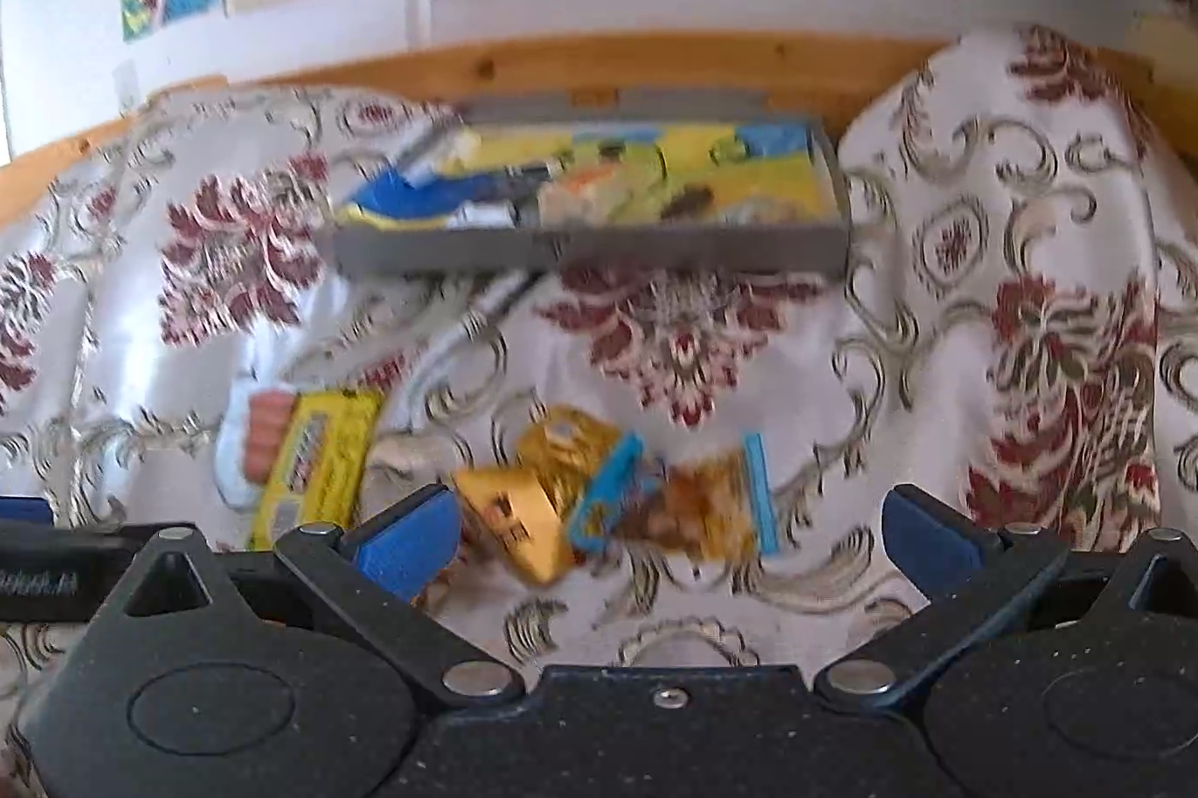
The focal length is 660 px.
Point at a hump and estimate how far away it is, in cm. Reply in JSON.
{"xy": [1038, 221], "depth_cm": 31.2}
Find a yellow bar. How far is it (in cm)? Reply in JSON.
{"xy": [315, 470], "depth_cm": 30.5}
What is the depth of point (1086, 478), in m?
0.20
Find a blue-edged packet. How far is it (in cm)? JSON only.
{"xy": [689, 500], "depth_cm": 30.0}
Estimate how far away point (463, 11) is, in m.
0.63
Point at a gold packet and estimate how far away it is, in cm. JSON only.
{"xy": [532, 500], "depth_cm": 27.3}
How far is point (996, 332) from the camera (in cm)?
29.7
